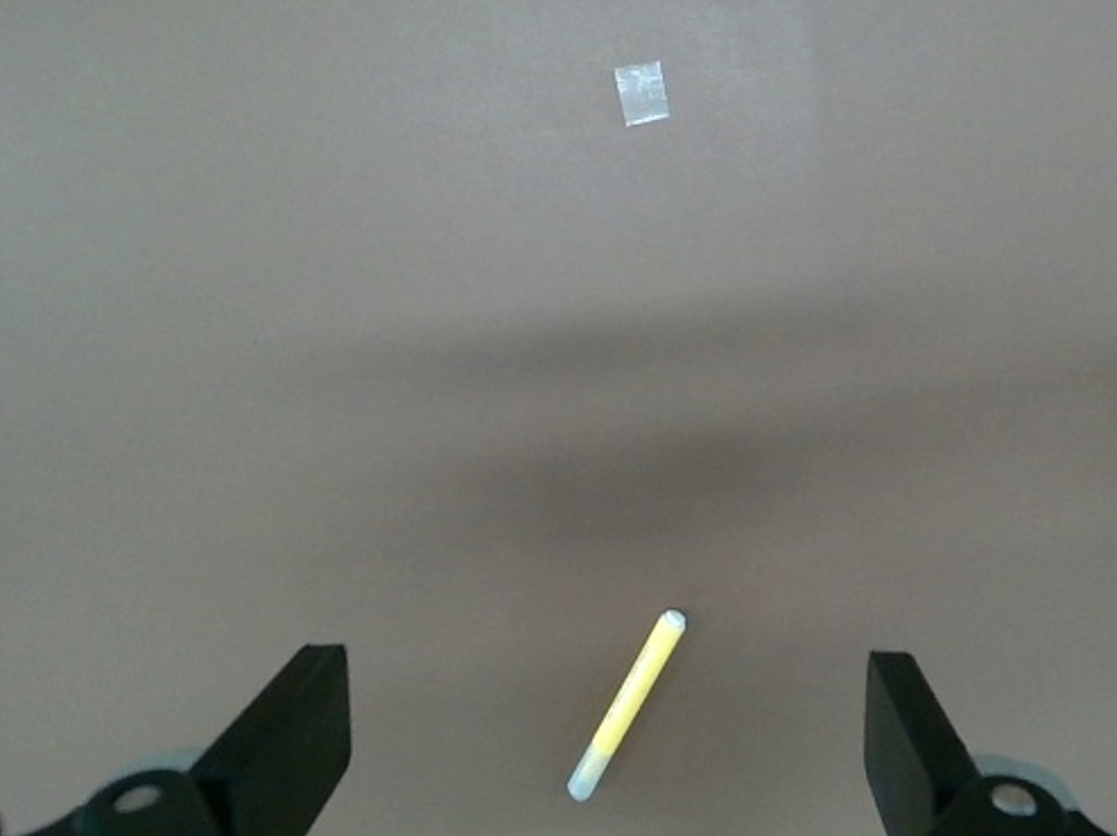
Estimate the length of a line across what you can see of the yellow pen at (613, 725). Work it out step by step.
Real span ~ 13.1 cm
Edges: (574, 796), (677, 613)
Apparent span = sqrt((677 - 574)**2 + (796 - 613)**2) = 210 px
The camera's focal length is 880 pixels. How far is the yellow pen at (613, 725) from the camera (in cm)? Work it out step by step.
Distance from the camera = focal length * real span / apparent span = 880 * 13.1 / 210 = 54.9 cm
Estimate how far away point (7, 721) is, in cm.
52.4
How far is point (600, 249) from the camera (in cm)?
47.8
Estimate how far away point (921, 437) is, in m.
0.503
